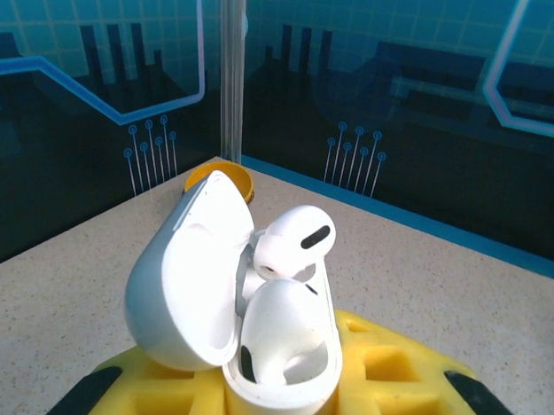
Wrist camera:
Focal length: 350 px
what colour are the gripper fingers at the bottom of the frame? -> Yellow, with black parts
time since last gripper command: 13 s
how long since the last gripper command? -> The last gripper command was 13 s ago.
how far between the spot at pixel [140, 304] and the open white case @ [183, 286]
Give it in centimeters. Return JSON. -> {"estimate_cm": 0.7}
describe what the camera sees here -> An open earbud case with two earbuds in it sits in front of the gripper's jaws, with a small round object behind it on a speckled surface and dark printed panels at the back.
